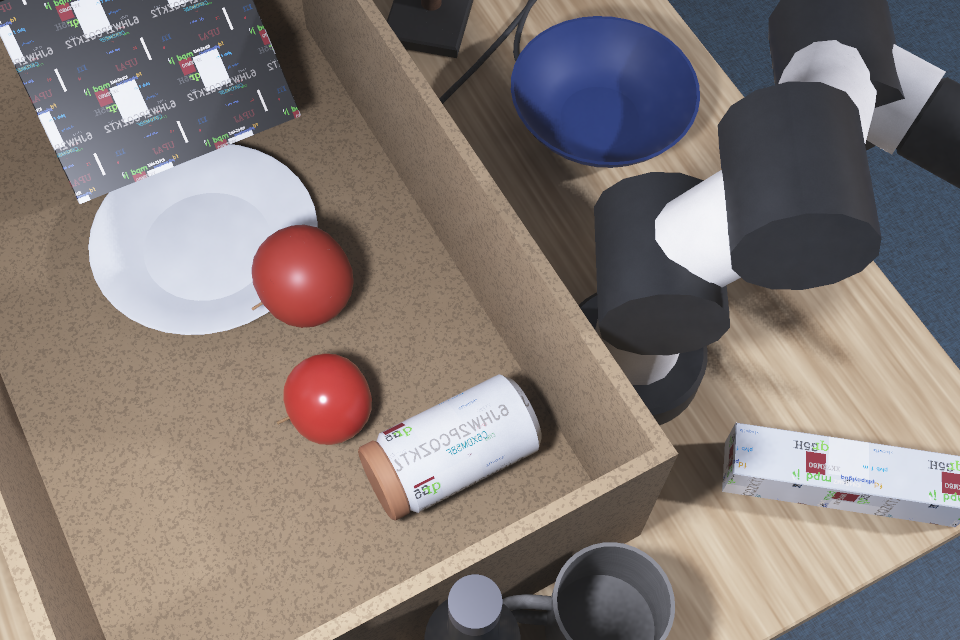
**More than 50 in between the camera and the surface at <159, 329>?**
nope

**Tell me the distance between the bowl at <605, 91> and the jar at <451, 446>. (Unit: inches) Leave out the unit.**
16.5

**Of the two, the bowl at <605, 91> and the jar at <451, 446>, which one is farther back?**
bowl

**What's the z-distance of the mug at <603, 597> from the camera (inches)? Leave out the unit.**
33.9

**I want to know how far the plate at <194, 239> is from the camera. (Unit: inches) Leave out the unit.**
39.4

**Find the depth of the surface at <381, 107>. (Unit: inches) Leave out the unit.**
39.2

